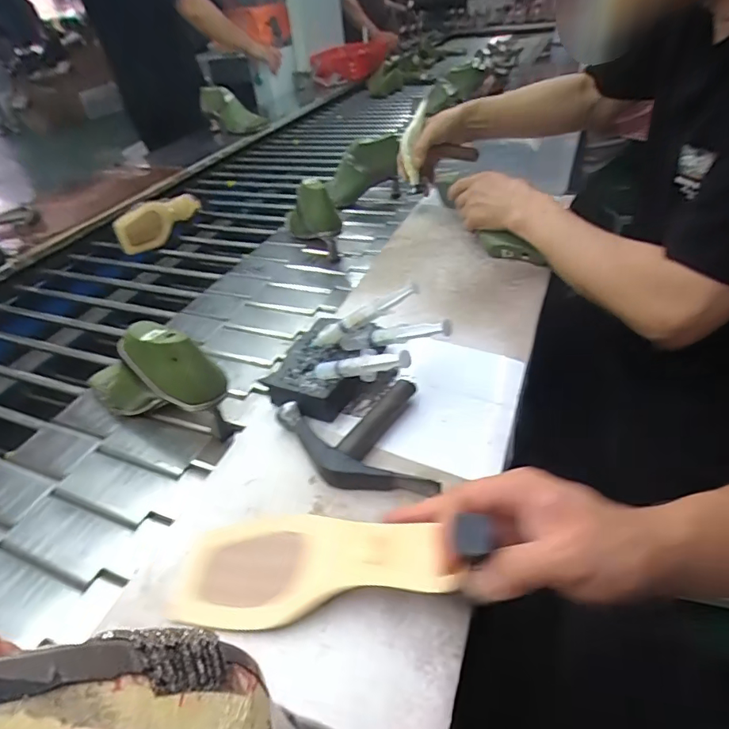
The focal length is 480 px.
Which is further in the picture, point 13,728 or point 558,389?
point 558,389

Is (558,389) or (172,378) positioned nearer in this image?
(172,378)

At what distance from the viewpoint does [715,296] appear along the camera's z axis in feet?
1.54

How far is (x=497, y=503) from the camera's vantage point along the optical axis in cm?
29.6

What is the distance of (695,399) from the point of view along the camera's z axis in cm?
68.0

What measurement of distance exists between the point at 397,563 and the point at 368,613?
0.146 feet

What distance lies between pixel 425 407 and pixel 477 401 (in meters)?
0.06

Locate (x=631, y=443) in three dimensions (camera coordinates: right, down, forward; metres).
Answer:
(0.419, 0.124, 0.750)

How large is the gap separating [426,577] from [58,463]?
1.499 ft

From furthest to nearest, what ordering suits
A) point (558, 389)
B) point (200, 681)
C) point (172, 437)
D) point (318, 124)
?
point (318, 124)
point (558, 389)
point (172, 437)
point (200, 681)

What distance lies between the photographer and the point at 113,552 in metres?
0.45

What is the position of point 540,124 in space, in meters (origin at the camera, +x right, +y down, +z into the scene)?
(0.310, -0.423, 0.842)

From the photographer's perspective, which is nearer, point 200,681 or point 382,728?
point 200,681

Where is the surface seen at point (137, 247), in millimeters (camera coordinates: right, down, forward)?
(-456, -235, 959)

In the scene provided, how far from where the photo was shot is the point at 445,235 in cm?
77.3

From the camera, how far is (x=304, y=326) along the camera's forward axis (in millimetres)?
716

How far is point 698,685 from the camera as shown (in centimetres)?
40.5

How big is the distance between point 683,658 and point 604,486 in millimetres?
405

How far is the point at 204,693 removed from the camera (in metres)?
0.15

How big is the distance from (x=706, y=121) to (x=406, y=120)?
4.905ft

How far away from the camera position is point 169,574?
365mm

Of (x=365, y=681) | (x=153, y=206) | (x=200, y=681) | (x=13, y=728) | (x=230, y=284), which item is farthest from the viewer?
(x=153, y=206)

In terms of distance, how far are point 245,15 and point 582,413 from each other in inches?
93.10
